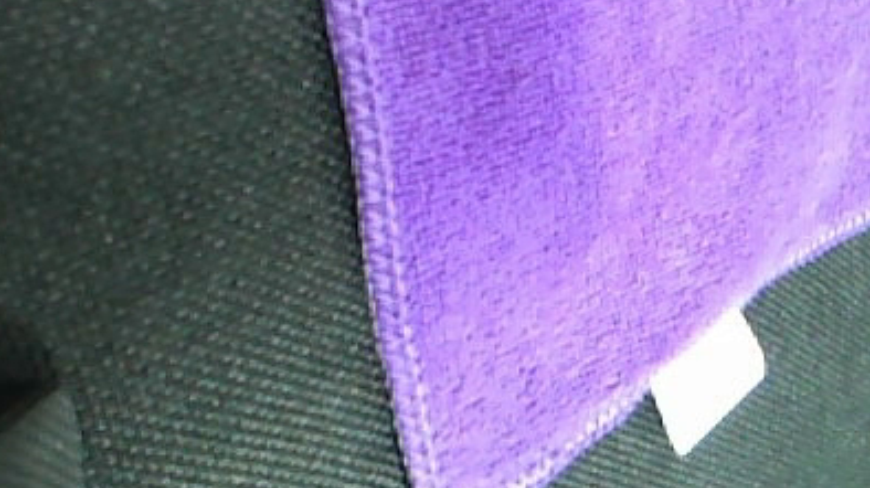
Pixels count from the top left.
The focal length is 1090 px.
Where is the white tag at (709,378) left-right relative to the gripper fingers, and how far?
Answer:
Right: 4.0 centimetres
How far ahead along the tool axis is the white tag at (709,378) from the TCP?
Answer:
7.2 centimetres
